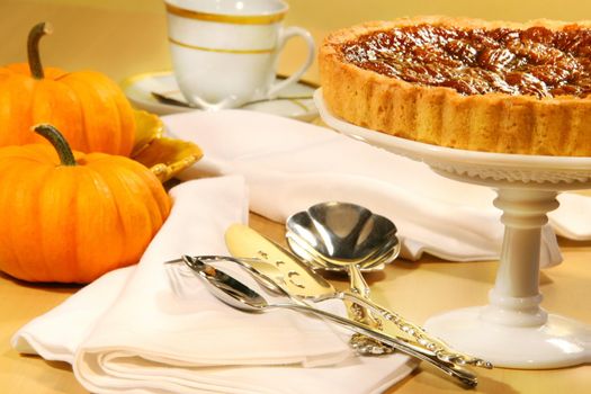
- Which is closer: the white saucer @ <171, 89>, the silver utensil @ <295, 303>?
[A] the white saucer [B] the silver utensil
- [B]
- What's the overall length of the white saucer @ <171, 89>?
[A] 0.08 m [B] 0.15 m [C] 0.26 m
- [B]
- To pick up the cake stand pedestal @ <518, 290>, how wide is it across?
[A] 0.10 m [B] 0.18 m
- [A]
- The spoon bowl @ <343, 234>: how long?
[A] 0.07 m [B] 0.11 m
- [A]
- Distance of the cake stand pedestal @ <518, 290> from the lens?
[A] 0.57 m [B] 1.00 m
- [B]
